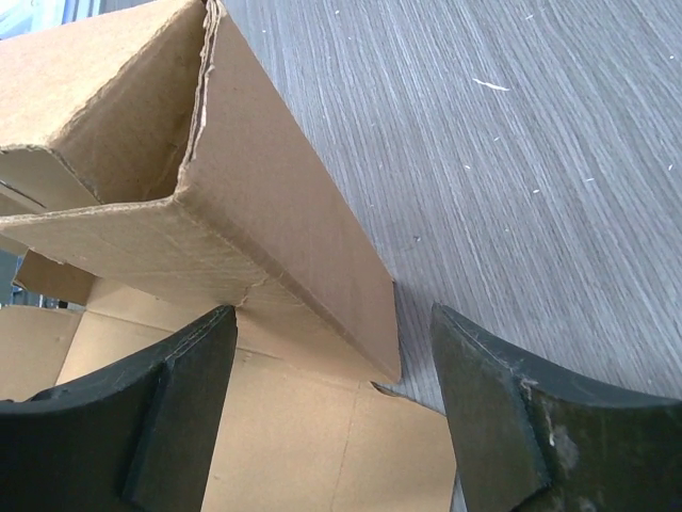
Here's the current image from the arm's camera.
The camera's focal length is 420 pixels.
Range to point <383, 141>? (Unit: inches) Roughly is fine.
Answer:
11 inches
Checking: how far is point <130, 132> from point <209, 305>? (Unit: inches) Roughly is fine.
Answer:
3 inches
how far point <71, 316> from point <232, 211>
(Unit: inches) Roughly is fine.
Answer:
13 inches
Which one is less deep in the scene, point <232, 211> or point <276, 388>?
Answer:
point <232, 211>
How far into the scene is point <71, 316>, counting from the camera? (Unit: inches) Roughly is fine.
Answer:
13 inches
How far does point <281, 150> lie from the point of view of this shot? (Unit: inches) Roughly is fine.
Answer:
5 inches
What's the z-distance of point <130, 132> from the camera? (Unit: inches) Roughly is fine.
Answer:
4 inches
